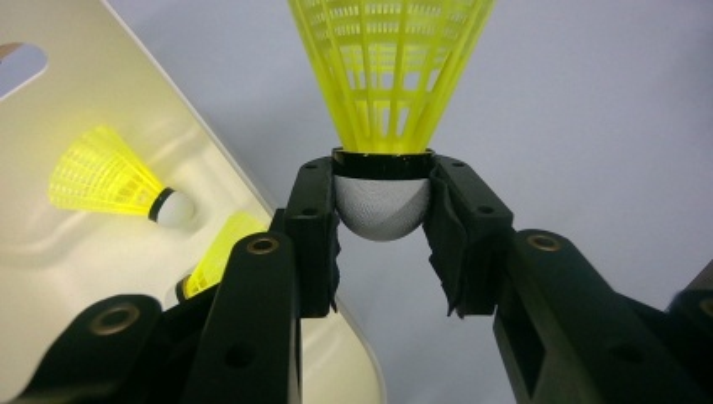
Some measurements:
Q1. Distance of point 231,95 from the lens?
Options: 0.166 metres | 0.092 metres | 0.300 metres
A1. 0.300 metres

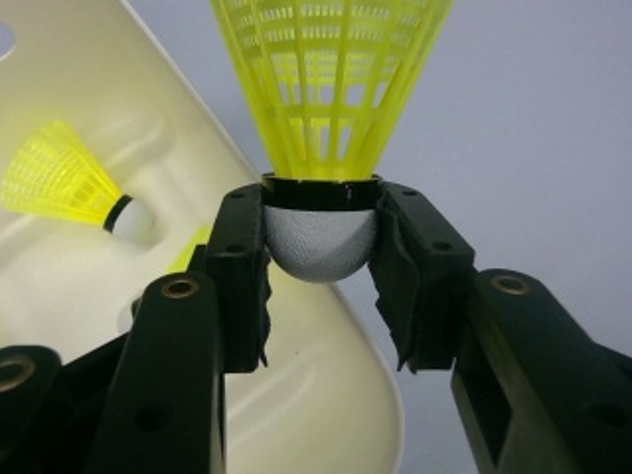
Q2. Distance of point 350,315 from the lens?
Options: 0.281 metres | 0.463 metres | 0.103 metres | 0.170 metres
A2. 0.281 metres

